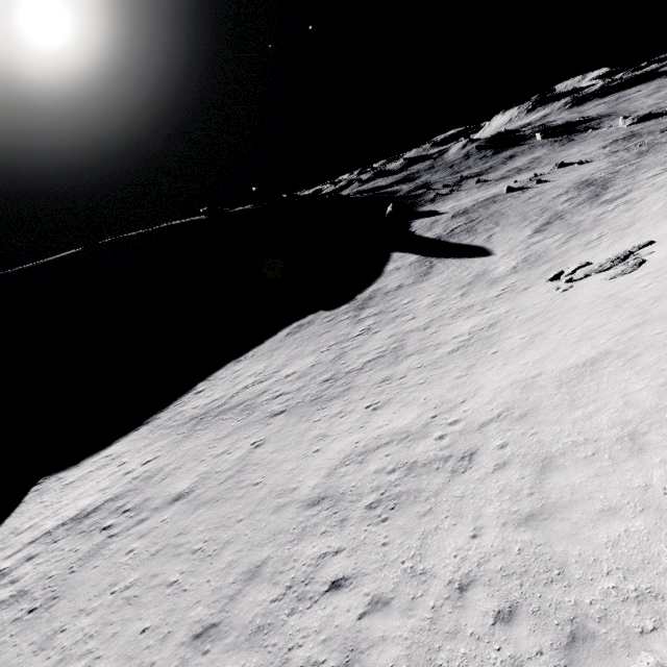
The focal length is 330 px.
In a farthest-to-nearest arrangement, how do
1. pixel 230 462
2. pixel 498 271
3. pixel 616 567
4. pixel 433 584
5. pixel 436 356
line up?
pixel 498 271 → pixel 436 356 → pixel 230 462 → pixel 433 584 → pixel 616 567

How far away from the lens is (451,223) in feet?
168

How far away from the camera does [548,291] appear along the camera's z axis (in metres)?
20.7

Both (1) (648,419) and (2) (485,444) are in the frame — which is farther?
(2) (485,444)

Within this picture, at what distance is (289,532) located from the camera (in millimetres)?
11375

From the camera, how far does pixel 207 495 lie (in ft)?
50.1

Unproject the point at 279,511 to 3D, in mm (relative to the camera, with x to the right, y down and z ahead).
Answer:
(-2010, 6656, 12492)

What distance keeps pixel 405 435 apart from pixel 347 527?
14.6 feet

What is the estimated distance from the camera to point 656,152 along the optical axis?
42875 mm

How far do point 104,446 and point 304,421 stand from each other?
22.0 m

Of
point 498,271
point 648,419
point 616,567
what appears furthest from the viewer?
point 498,271

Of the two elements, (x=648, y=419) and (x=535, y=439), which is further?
(x=535, y=439)

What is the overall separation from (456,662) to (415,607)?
132 cm

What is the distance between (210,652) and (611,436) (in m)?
12.2

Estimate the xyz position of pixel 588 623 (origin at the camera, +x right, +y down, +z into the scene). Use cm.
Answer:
(465, 529, 608)

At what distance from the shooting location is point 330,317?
36344mm

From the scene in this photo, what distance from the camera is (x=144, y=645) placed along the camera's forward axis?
9.55 m

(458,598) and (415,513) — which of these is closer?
(458,598)

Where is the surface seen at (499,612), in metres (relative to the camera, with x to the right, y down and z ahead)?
(3.44, 5.76, 6.89)

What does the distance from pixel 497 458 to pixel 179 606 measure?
10930 millimetres

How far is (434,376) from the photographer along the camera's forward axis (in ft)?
56.4

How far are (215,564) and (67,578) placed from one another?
792 cm

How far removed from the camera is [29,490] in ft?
85.7
